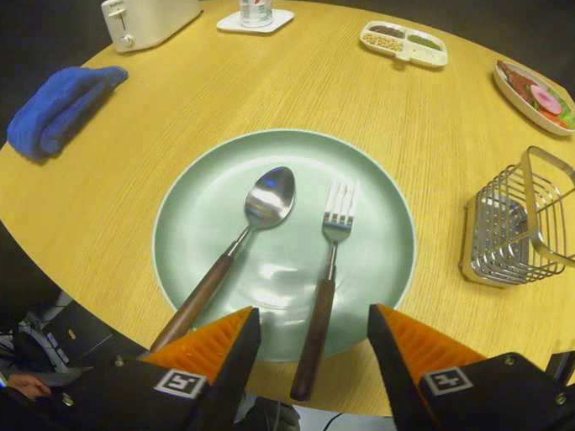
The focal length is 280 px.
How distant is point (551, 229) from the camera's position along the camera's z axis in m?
0.210

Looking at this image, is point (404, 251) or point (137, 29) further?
point (137, 29)

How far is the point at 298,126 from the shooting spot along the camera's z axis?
28.3 centimetres

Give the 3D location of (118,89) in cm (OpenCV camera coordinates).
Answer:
(-28.3, -22.6, 34.2)

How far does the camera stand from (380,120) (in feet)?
0.943

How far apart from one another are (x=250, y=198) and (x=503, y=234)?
0.698ft

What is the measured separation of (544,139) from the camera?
0.929 ft

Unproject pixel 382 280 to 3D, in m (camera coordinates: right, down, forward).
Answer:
(0.069, 0.056, 0.193)

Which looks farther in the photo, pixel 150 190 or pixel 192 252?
pixel 150 190

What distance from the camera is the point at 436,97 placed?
0.312 metres

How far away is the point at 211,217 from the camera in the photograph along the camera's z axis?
0.736ft

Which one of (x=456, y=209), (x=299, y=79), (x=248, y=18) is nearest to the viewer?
(x=456, y=209)

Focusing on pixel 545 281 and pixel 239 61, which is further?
pixel 239 61

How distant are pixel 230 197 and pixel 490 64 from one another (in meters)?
0.594

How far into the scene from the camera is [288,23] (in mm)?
408

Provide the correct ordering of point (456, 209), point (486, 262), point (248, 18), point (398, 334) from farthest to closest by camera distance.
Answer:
point (248, 18), point (456, 209), point (486, 262), point (398, 334)

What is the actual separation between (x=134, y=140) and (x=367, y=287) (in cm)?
30.8

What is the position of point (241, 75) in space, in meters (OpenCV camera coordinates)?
(-0.069, -0.221, 0.333)

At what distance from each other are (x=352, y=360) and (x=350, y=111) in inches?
11.50

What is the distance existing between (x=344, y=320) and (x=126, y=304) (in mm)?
178

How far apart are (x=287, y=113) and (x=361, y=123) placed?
0.086m

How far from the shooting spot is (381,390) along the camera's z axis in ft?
0.525

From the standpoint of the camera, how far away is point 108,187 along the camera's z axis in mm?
255
